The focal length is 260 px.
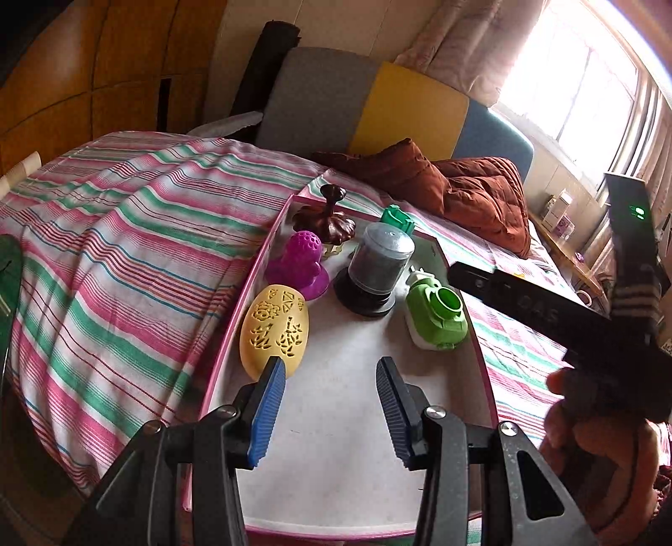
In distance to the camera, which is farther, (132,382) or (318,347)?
(318,347)

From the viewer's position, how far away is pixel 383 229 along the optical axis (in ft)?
0.644

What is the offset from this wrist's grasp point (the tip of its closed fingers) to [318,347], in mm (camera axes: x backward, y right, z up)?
(-55, -8, -4)

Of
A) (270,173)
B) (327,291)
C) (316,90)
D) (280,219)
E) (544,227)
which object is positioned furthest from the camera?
(544,227)

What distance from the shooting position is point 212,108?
1.033 m

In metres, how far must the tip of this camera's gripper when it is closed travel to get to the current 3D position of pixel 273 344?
0.036

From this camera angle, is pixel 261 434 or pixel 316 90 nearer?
pixel 261 434

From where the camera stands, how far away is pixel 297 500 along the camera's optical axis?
10.9cm

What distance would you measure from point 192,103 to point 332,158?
3.617ft

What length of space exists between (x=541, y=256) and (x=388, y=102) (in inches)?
29.26

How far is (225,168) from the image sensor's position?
36.0 cm

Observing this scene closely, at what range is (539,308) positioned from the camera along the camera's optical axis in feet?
0.278

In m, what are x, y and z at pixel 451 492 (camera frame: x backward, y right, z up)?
(-0.041, 0.027, -0.045)

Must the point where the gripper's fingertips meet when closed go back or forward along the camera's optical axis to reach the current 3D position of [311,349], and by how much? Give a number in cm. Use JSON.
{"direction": "forward", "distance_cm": 5.2}

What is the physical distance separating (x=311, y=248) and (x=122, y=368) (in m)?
0.168

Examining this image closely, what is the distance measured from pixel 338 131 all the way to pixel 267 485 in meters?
1.026

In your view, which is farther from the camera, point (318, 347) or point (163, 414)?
point (318, 347)

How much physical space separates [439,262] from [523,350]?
167 mm

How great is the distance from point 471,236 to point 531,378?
0.305 m

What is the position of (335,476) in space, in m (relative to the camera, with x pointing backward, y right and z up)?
(-0.125, 0.003, -0.107)

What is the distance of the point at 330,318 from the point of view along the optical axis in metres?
0.206

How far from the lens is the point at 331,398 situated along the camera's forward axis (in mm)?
160

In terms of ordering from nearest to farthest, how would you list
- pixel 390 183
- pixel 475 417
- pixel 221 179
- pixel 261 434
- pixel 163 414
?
pixel 261 434, pixel 163 414, pixel 475 417, pixel 221 179, pixel 390 183

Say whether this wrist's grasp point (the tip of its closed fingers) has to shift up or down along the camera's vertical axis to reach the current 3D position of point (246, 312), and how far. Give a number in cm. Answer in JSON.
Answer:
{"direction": "up", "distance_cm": 2.2}

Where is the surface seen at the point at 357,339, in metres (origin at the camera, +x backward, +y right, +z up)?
(-0.199, 0.021, -0.036)

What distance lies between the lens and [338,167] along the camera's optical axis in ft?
1.483

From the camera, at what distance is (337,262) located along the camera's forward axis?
0.844 feet
